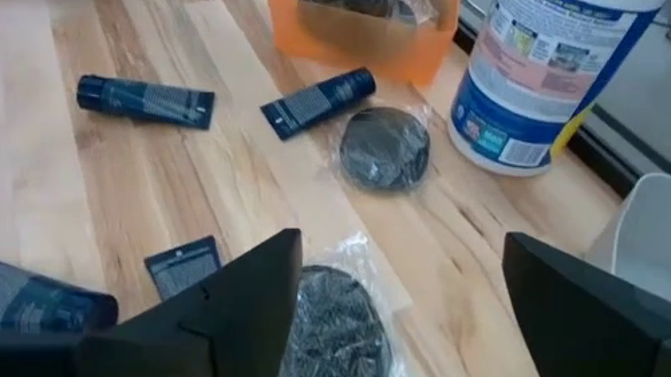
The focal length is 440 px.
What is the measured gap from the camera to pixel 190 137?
0.375 metres

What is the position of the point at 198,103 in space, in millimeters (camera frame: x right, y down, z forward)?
(-120, -75, 389)

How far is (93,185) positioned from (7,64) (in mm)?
178

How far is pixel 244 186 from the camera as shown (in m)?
0.347

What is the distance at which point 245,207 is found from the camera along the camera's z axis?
0.335m

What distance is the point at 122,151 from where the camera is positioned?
35.8cm

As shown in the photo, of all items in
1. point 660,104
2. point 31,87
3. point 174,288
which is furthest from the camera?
point 660,104

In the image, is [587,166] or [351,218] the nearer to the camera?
[351,218]

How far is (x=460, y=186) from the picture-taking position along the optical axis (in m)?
0.367

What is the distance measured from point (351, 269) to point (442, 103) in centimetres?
21.2

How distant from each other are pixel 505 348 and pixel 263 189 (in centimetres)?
20.8

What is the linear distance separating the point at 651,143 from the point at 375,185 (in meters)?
1.952

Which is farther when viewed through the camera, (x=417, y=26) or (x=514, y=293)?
(x=417, y=26)

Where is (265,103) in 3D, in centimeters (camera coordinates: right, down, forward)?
(-6.4, -7.9, 40.9)

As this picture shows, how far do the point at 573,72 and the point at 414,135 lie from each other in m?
0.142

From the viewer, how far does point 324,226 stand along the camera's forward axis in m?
0.330

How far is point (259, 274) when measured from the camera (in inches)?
3.16

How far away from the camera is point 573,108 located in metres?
0.313

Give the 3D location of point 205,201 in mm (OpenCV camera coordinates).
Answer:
(-97, 9, 335)

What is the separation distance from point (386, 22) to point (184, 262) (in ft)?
0.903

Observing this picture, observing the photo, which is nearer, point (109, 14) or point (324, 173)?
point (324, 173)

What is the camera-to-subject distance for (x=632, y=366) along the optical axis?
0.200 feet

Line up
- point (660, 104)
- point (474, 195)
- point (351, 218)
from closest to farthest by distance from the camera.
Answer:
point (351, 218)
point (474, 195)
point (660, 104)
